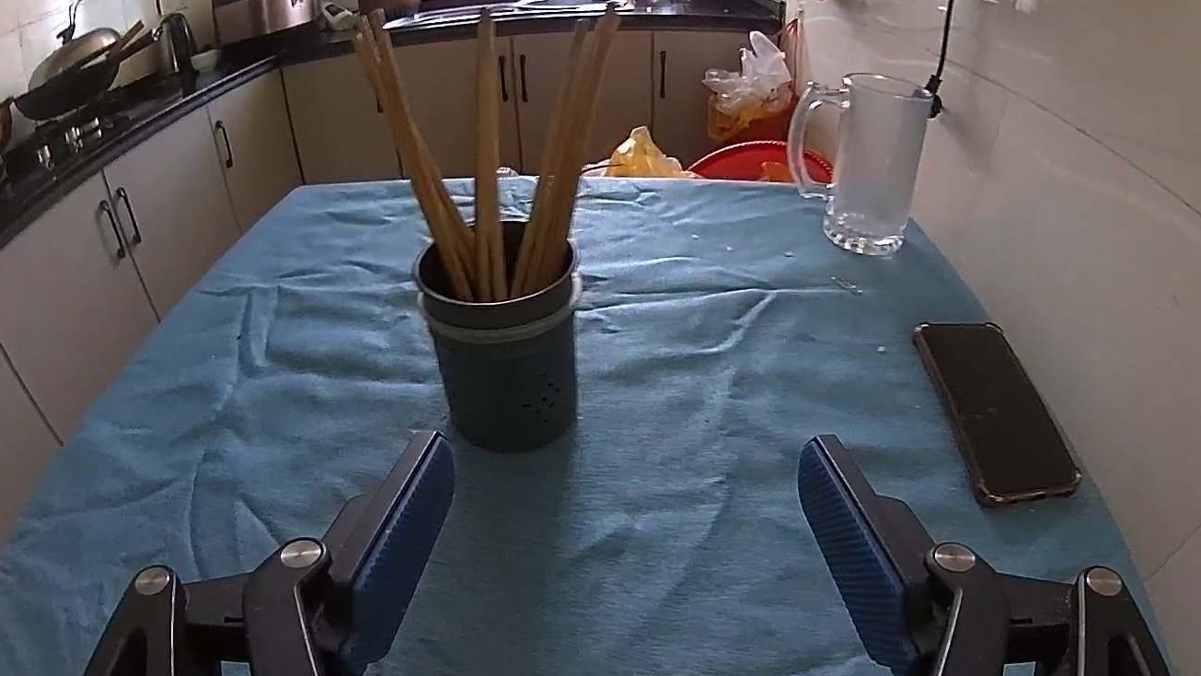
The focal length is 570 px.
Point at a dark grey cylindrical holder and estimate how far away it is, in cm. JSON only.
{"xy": [504, 357], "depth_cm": 25.6}
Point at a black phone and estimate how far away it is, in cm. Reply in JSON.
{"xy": [1010, 444], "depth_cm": 27.5}
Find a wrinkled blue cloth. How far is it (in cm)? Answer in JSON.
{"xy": [627, 652], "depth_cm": 20.1}
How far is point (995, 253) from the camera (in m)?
0.532
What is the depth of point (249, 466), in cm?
26.8
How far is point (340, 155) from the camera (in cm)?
151.2
